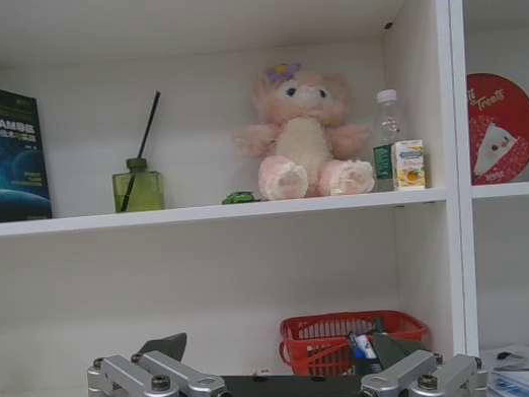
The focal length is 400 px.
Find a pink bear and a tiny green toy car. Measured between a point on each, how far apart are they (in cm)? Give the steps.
Pink bear: pixel (304, 142), depth: about 69.4 cm
Tiny green toy car: pixel (245, 195), depth: about 63.6 cm
Offset in the image plane: about 14.1 cm
Depth offset = 69.4 - 63.6 = 5.8 cm
Straight-line distance = sqrt(offset in the image plane^2 + depth offset^2) = sqrt(14.1^2 + 5.8^2) = 15.2 cm
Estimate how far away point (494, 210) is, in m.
0.822
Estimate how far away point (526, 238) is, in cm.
82.6
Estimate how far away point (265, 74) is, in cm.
75.7
